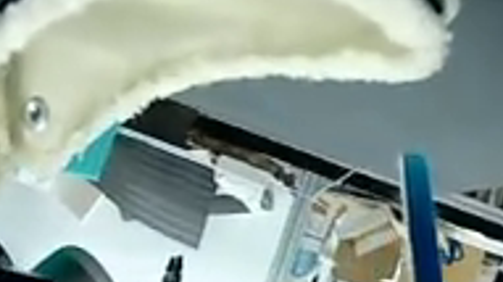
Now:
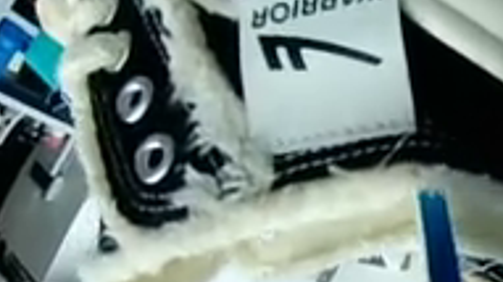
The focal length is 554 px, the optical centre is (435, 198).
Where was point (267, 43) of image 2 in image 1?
out of view
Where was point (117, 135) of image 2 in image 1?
out of view
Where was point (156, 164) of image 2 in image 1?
out of view
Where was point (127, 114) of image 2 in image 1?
out of view
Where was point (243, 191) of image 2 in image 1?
out of view
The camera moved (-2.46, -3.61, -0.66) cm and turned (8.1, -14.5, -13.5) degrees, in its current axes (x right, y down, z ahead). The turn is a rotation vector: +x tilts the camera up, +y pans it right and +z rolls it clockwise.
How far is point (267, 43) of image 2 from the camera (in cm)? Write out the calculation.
Match in image 1: out of view, so can't triangulate
Depth ≈ 10.4 cm
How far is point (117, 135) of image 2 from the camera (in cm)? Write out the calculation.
Match in image 1: out of view, so can't triangulate
Depth ≈ 11.5 cm
